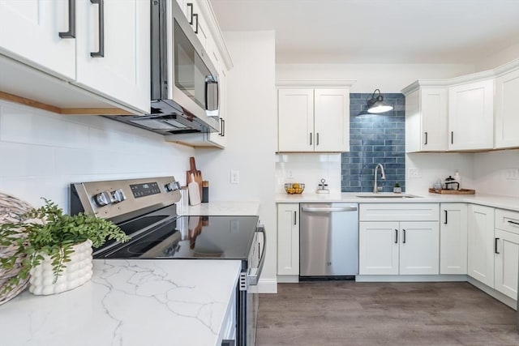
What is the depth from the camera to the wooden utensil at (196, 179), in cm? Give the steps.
Edge pixels: (191, 156), (201, 199)
Actual size across the view ≈ 39.0 cm
Apparent size = √((201 - 191)² + (199 - 156)²) = 44 px
Focal length ≈ 280 px
Distance = focal length × actual size / apparent size = 280 × 39.0 / 44 = 248.2 cm
